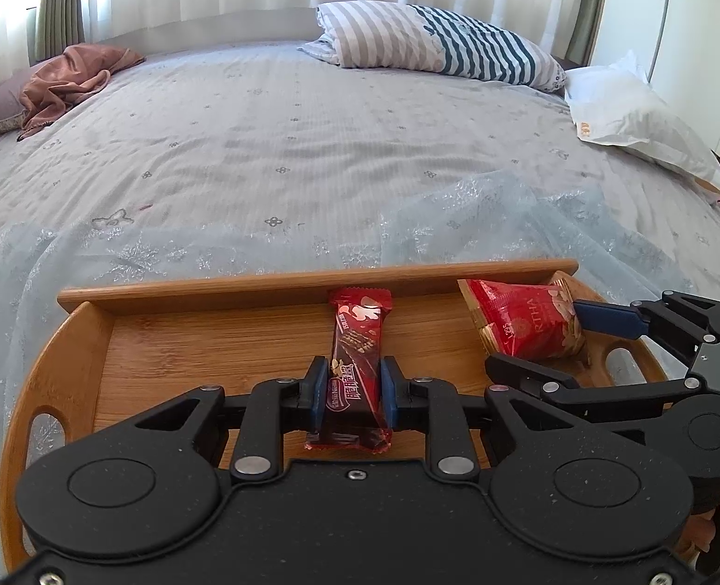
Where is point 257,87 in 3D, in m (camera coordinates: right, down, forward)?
(-0.198, -0.394, 0.564)

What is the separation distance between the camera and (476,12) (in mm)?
1051

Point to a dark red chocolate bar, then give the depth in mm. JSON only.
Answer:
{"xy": [356, 354], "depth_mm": 153}

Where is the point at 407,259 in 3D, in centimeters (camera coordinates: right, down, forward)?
(3.4, -2.4, 24.9)

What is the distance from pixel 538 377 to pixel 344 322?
0.097 metres

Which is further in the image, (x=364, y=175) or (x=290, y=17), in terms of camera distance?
(x=290, y=17)

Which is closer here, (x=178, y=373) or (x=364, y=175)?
(x=178, y=373)

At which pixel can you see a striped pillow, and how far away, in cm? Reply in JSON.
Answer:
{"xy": [432, 38], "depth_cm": 79.5}

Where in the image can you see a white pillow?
(638, 113)

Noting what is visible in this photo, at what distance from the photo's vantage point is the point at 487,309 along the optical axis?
18.3cm

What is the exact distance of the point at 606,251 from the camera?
0.893 ft

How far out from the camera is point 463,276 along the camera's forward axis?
8.40 inches

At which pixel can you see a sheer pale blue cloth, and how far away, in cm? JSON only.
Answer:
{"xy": [498, 220], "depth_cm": 27.5}

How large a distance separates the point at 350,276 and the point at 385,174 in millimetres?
176

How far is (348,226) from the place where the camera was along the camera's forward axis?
0.893 feet

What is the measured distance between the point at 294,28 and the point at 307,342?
1381mm

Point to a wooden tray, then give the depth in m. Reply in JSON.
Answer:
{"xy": [196, 331], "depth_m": 0.179}

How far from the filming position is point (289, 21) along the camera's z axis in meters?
1.020

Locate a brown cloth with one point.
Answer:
(65, 81)

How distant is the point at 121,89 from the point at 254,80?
383mm

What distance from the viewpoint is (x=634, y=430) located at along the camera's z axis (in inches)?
3.19

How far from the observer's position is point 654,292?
0.791 ft

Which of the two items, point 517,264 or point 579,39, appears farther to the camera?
point 579,39
